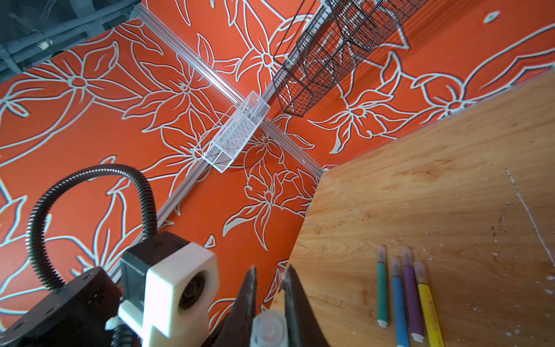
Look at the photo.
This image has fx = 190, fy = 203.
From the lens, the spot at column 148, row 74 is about 27.0 inches away.
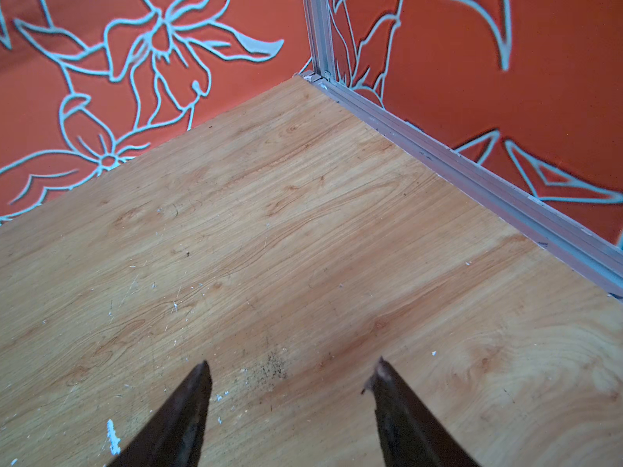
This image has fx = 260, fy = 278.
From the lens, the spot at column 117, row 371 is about 9.1 inches away.
